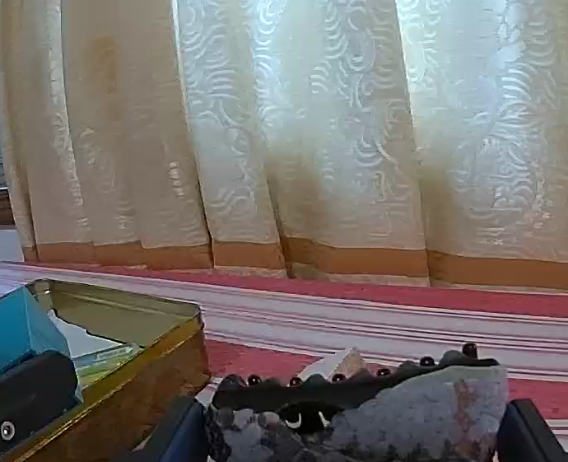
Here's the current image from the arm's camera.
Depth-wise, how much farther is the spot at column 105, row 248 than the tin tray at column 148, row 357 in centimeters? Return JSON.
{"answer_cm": 35.4}
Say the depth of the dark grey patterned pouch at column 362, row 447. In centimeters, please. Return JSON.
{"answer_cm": 9.2}
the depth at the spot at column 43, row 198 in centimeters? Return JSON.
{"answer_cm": 65.5}
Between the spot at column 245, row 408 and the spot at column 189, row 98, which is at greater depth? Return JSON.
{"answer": "spot at column 189, row 98"}
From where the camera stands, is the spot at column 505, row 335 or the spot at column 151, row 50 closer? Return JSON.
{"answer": "spot at column 505, row 335"}
